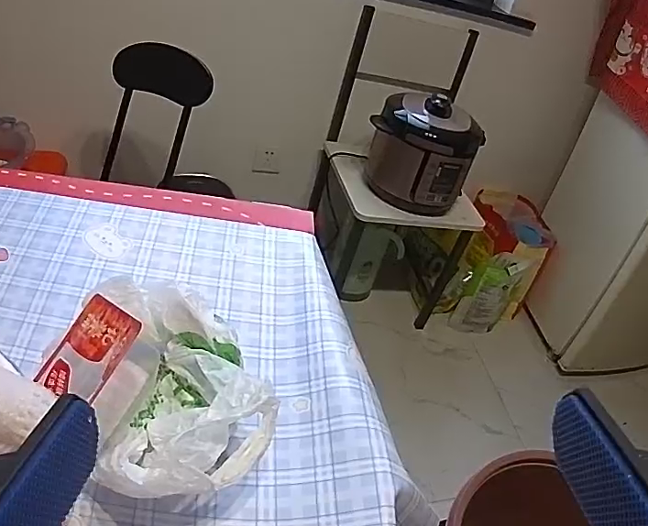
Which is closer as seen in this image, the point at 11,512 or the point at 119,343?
the point at 11,512

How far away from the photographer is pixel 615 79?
1.508 m

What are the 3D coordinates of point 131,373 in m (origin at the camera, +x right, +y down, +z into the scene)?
(-0.163, 0.095, 0.456)

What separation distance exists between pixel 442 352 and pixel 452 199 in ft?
1.704

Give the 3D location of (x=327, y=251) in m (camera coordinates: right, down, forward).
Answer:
(0.011, -0.035, 1.731)

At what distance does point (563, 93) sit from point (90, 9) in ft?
4.954

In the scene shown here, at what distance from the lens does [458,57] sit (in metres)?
1.601

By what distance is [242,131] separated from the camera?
1.631 metres

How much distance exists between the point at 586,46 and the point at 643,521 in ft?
6.304

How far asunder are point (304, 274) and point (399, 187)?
0.779m

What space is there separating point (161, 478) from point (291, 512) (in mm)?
136

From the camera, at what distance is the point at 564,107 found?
70.18 inches

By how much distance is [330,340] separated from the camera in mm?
606

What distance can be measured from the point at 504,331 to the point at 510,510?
4.231 ft

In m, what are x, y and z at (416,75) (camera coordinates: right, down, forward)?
(0.279, -0.560, 1.616)

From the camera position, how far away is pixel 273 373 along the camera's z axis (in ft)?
1.888

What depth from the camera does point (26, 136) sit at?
138.3 centimetres

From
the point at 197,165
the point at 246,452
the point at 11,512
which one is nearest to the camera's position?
the point at 11,512

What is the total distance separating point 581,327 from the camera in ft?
5.416

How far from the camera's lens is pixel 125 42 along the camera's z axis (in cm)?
135.8

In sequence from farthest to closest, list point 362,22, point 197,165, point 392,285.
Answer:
point 392,285, point 197,165, point 362,22

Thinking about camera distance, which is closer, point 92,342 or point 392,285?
point 92,342
